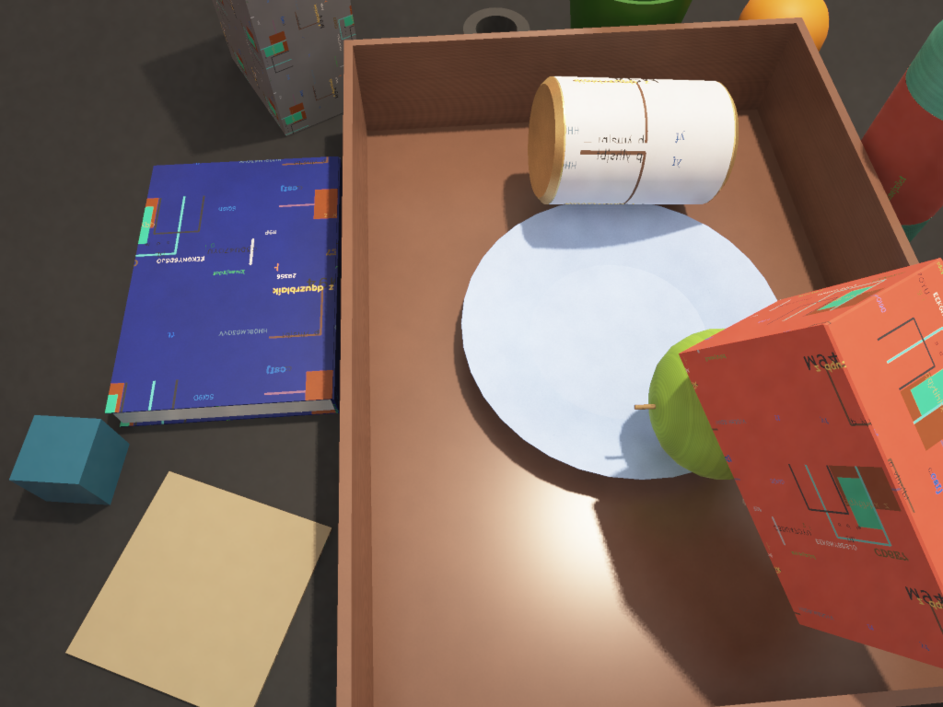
[request] How far off is the tile located at (203, 595) from whoever took this picture (millimeters)?
[reply] around 356 millimeters
[request] How far off is the cube located at (70, 460) from whoever took this picture (millimeters)?
[reply] around 355 millimeters
[request] How far off is the book located at (234, 295) from whoever took this picture (millimeters)?
[reply] around 422 millimeters
